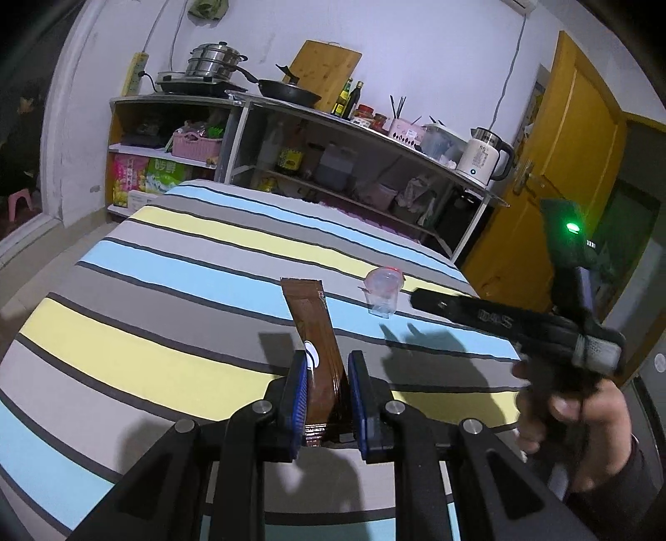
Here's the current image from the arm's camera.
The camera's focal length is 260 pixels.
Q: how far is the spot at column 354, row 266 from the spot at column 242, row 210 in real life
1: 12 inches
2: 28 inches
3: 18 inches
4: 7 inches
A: 4
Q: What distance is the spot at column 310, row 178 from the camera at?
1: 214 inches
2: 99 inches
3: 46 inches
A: 3
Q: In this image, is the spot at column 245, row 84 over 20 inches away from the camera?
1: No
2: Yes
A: 2
